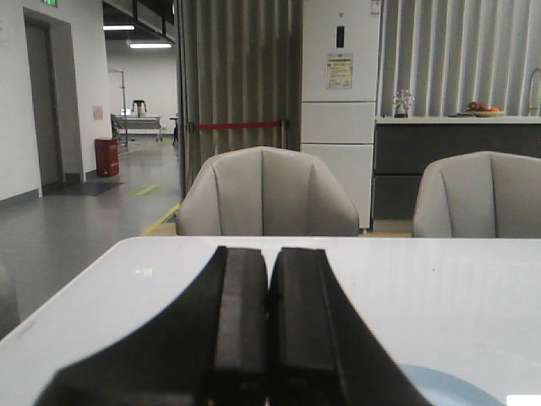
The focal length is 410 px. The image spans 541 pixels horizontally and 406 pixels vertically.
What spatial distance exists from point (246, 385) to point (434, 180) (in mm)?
1099

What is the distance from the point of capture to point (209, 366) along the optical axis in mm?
69

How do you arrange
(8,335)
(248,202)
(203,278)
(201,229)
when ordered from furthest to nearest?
(248,202) > (201,229) > (8,335) > (203,278)

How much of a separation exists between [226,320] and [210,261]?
2.4 cm

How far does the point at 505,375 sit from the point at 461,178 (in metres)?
0.722

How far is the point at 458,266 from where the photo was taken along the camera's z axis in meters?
0.762

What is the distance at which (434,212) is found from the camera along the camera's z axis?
1.039m

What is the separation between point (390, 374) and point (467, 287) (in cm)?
68.5

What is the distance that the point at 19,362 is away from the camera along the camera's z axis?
1.553 ft

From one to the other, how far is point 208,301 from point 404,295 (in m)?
0.614

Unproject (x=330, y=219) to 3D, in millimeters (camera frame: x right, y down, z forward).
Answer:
(162, 95, 1120)

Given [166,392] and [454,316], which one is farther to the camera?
[454,316]

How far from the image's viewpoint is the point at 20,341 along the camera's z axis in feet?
1.694

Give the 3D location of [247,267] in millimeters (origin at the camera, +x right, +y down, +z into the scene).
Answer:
(-6, 21, 103)

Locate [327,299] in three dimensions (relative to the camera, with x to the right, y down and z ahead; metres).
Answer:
(0.012, 0.025, 0.090)

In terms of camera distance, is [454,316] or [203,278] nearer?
[203,278]

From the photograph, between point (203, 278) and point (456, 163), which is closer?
point (203, 278)

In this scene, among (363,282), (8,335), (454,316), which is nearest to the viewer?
(8,335)

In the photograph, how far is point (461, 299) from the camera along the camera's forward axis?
0.633 metres

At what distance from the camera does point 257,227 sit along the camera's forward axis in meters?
1.195

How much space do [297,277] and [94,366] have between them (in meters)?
0.048

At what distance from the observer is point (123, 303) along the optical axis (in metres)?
0.616

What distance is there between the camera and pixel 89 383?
0.061 meters
